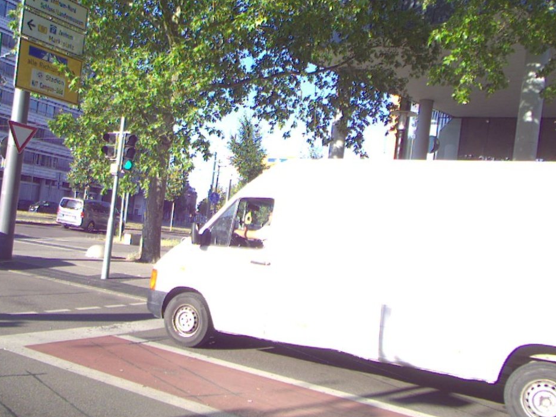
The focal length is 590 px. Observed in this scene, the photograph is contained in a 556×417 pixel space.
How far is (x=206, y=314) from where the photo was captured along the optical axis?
24.0 ft

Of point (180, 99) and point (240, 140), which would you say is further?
point (240, 140)

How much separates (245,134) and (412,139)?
11.5 m

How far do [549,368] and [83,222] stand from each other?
29308 mm

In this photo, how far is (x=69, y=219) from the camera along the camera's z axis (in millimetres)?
31843

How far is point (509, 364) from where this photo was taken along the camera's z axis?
6.02 meters

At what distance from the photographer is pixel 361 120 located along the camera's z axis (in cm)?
2043

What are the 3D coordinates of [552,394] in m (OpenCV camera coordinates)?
(2.54, 1.68, 5.88)

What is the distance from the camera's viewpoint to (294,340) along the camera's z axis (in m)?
6.86

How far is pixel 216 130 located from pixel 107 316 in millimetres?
8076

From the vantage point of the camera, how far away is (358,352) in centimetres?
660

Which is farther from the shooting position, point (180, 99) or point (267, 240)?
point (180, 99)

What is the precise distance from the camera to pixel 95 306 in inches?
376

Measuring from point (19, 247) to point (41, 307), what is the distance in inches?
406

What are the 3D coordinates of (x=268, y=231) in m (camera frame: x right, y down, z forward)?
(-0.13, 0.27, 7.35)

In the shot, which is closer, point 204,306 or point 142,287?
point 204,306

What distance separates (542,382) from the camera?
5864 millimetres

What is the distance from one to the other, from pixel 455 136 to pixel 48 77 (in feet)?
107

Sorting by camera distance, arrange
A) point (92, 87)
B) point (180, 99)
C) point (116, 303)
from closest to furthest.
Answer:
point (116, 303), point (92, 87), point (180, 99)

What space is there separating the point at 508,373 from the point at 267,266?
2.71 m

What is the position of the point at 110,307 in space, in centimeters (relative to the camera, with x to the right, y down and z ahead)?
(-288, 163, 974)

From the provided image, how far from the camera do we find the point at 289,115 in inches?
727

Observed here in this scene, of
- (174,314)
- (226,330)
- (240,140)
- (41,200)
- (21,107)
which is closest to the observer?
(226,330)
